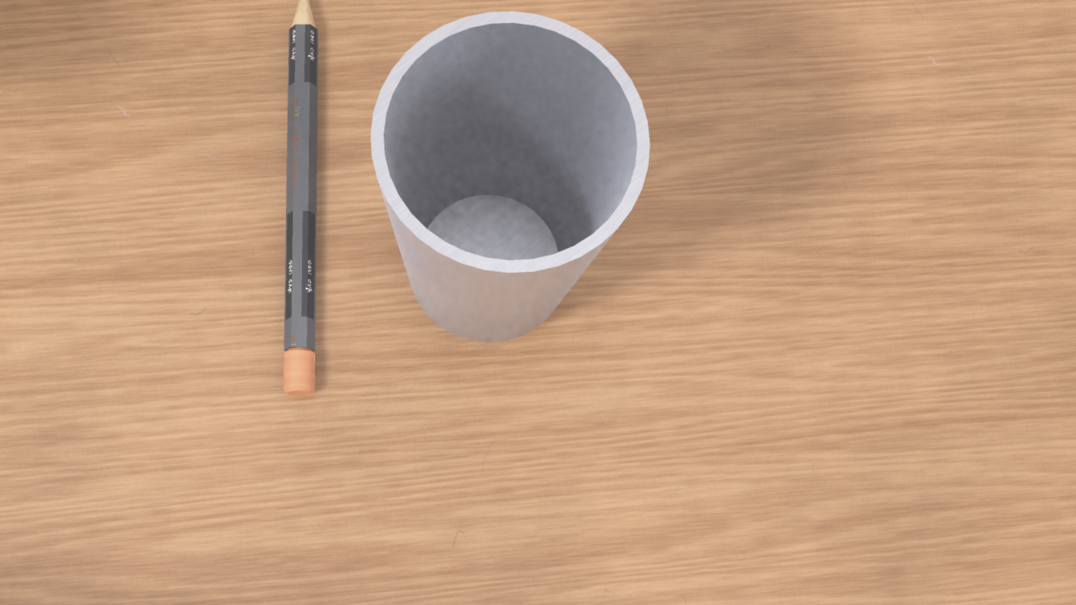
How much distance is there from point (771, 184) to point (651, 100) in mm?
43

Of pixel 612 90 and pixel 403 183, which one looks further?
pixel 403 183

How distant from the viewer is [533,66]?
1.482 feet

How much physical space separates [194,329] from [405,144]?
94mm

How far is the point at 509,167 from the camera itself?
0.505 m

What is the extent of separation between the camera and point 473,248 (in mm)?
517

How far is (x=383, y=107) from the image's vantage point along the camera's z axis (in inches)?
16.75

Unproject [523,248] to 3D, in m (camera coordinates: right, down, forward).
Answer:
(-0.004, -0.015, 0.518)

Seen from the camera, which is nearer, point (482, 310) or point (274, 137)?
point (482, 310)

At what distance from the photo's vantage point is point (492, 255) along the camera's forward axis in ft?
1.695

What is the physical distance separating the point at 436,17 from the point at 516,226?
70 millimetres

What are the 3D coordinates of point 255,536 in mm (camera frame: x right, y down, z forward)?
(-76, 63, 493)

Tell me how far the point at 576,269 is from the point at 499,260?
2.9 centimetres

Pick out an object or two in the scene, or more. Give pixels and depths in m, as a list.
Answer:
- cup (506, 166): 0.505 m

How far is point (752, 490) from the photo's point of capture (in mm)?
508

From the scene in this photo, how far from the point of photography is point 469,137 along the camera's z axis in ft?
1.595

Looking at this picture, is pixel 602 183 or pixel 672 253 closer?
pixel 602 183

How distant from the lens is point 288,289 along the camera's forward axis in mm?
507
